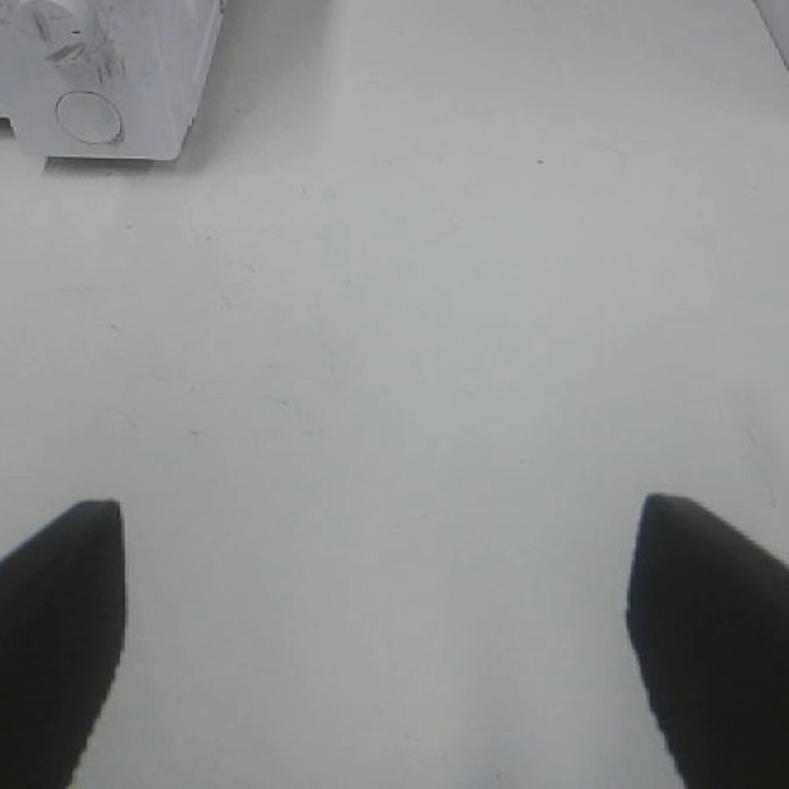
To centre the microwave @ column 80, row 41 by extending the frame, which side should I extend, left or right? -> left
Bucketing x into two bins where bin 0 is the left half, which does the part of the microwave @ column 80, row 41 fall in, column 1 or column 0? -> column 0
